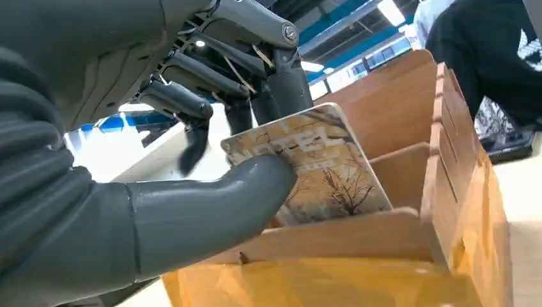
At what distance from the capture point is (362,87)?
0.742 feet

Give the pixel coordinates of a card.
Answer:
(313, 167)
